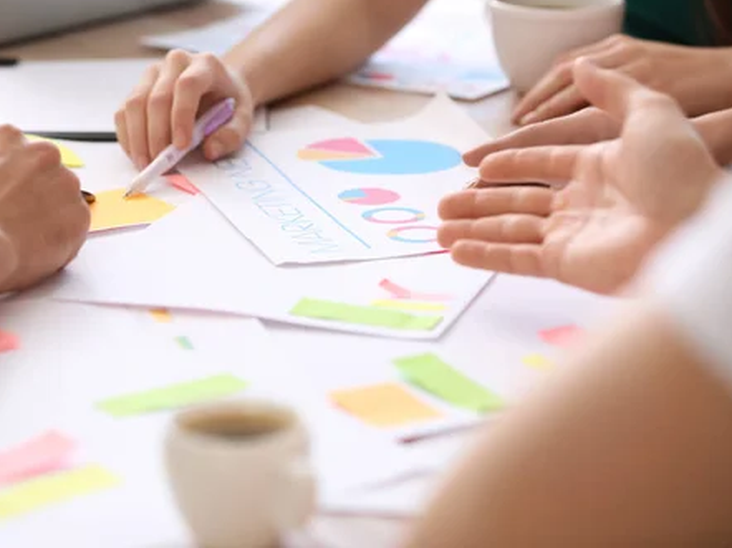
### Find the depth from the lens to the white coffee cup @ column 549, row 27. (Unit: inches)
57.5 in or so.

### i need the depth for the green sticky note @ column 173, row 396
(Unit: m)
Close to 1.020 m.

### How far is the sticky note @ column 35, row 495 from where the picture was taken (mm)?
940 mm.

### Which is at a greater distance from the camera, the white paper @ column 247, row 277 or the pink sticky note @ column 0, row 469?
The white paper is deeper.

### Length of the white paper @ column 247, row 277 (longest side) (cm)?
25.4 cm end to end.

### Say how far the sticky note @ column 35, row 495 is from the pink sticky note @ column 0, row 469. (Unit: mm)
Close to 31 mm.

